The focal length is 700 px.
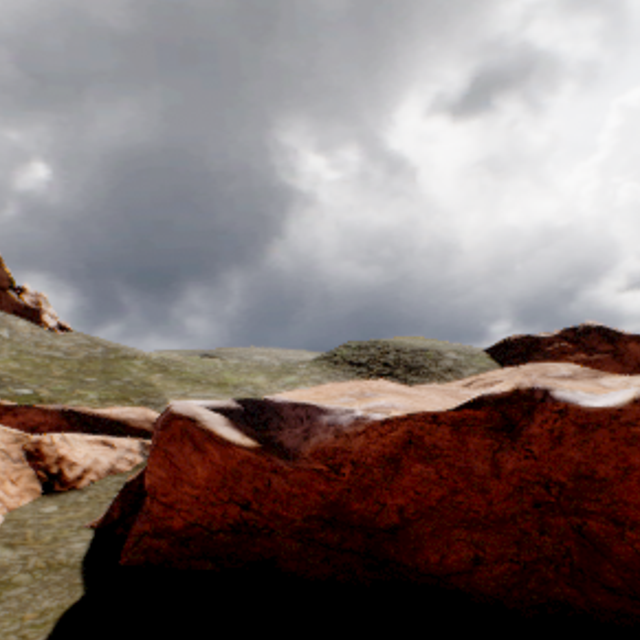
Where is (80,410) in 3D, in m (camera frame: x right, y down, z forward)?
(-12.86, 5.19, 38.43)

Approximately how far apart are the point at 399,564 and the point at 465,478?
379cm

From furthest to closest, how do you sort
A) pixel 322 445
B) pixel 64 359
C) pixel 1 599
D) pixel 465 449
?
pixel 64 359, pixel 1 599, pixel 322 445, pixel 465 449

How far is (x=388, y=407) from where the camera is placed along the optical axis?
1940 cm

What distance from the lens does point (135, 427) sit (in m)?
38.8

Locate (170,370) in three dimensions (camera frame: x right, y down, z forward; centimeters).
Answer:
(-1285, 494, 6192)

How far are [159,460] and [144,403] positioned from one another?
89.7ft

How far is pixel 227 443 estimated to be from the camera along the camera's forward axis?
66.7 ft

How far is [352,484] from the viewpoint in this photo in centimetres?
1858

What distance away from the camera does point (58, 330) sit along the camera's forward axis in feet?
243

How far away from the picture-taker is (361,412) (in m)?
19.1

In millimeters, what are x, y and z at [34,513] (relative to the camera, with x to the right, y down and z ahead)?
(-11580, 8028, 28243)

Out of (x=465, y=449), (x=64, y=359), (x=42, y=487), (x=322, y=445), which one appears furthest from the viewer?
(x=64, y=359)

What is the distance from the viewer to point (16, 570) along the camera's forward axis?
22.4 metres

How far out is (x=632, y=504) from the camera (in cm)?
1521

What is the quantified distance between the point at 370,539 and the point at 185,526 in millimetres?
6150

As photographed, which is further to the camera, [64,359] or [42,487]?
[64,359]

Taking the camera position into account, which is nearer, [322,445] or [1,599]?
[322,445]

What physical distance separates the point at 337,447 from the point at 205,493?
494 cm

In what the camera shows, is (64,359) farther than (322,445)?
Yes

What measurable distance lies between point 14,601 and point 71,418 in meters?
18.2

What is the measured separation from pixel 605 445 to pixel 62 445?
25.6 metres

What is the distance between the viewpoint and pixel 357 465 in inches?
724
